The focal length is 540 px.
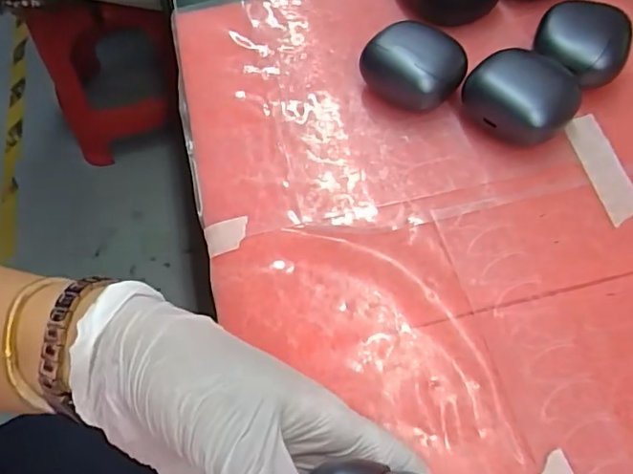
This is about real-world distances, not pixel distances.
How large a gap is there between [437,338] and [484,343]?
21 mm

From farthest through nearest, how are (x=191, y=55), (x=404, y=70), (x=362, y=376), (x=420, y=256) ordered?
(x=191, y=55) > (x=404, y=70) > (x=420, y=256) > (x=362, y=376)

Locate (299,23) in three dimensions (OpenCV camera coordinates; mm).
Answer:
(-11, -145, 365)

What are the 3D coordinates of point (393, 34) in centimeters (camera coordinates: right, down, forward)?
(4.5, -11.7, 31.1)

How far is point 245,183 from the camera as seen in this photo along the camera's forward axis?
11.90 inches

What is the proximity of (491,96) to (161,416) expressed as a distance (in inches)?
9.03

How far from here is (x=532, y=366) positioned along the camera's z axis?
0.776 ft

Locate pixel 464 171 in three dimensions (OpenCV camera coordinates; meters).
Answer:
(0.080, -0.036, 0.292)

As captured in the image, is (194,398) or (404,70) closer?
(194,398)

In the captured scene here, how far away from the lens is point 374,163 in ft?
0.99

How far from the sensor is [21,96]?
138.8 cm

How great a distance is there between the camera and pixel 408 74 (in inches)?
11.78

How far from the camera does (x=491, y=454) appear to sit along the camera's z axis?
22.0 centimetres

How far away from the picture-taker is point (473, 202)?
0.28 m

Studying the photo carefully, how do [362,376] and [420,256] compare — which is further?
[420,256]

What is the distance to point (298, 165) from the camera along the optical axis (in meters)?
0.30

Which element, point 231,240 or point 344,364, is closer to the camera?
point 344,364

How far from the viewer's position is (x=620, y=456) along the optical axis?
0.21m

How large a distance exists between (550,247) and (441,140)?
85 mm

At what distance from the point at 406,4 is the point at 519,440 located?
10.83 inches

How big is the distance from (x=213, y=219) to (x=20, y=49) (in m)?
1.53

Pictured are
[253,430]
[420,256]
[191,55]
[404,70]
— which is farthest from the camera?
[191,55]

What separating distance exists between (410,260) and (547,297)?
0.07 meters
